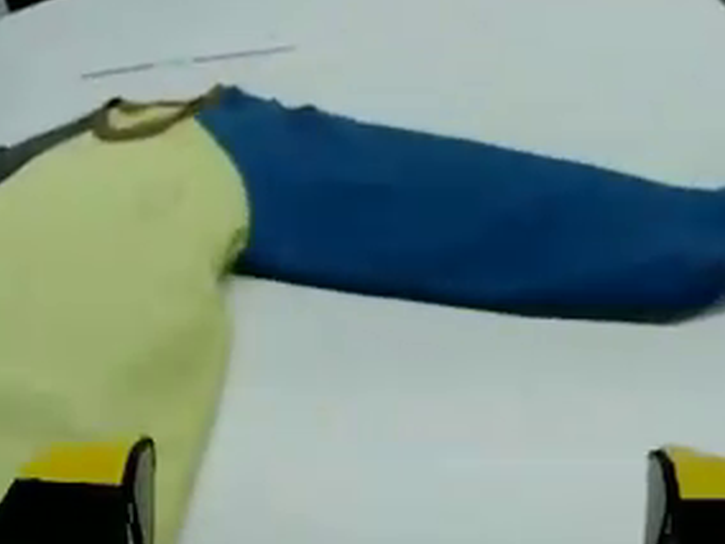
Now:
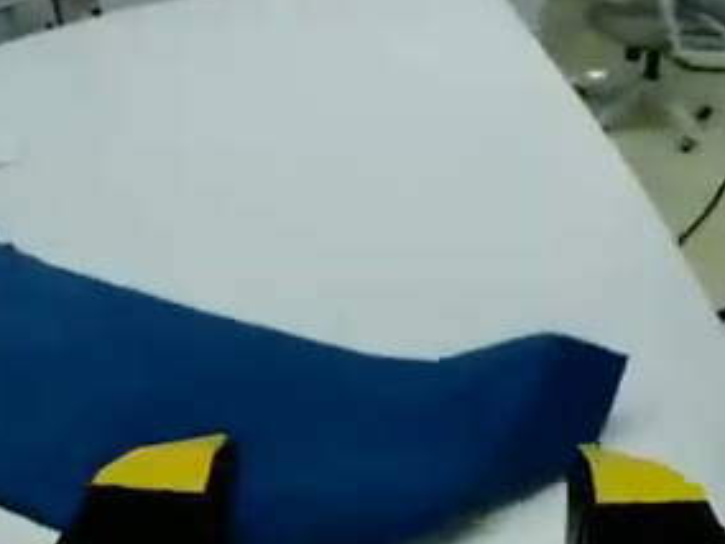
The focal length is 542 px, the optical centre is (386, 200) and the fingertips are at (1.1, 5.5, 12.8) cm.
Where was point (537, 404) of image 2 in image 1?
out of view
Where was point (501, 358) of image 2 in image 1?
out of view
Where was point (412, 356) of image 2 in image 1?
[697, 186]
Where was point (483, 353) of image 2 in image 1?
out of view
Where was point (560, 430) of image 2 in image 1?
out of view
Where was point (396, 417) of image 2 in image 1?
[701, 220]
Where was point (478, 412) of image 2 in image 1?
out of view
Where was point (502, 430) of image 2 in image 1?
out of view
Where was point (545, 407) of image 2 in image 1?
out of view
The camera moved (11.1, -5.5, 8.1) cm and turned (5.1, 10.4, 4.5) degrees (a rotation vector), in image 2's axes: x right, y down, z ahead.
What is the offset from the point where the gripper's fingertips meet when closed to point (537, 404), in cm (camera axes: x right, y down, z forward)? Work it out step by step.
Same point in image 1: out of view, so can't triangulate
Depth ≈ 16.3 cm
Right of the camera ≈ 4.9 cm
Down from the camera ≈ 6.6 cm
Offset = (right, down, depth) − fingertips = (4.9, 6.6, 16.3) − (1.1, 5.5, 12.8) = (3.8, 1.1, 3.5) cm
Is that point where the fingertips would close? no
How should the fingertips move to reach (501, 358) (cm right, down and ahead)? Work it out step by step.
Same point in image 1: out of view, so can't triangulate
Depth ≈ 18.5 cm
Right of the camera ≈ 4.1 cm
Down from the camera ≈ 5.6 cm
Offset = (right, down, depth) − fingertips = (4.1, 5.6, 18.5) − (1.1, 5.5, 12.8) = (3.0, 0.1, 5.7) cm
Is that point where the fingertips would close? no
